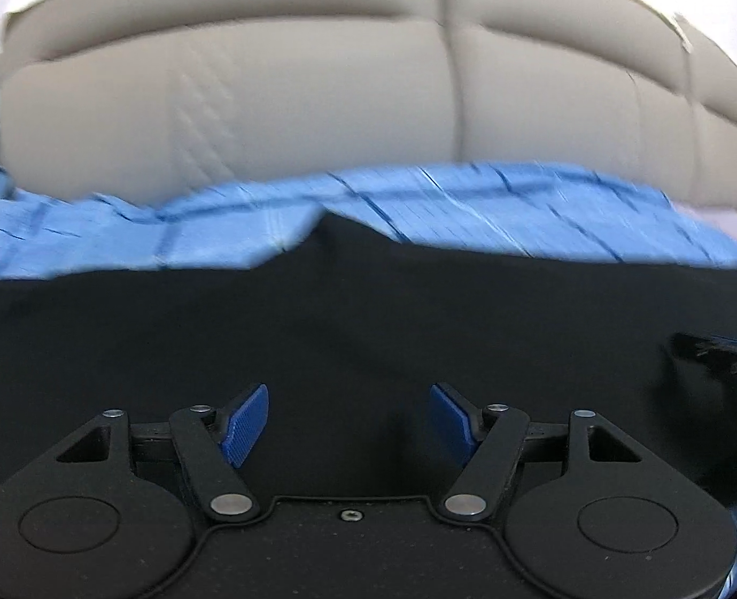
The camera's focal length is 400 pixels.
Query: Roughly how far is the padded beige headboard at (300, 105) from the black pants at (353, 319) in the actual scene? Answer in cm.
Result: 33 centimetres
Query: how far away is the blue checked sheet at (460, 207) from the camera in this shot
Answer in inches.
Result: 18 inches
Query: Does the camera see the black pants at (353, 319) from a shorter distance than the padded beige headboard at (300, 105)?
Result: yes
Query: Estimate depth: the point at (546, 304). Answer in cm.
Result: 26 centimetres
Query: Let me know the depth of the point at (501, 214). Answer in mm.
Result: 443 millimetres
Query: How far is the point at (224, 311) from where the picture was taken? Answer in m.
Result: 0.24 metres
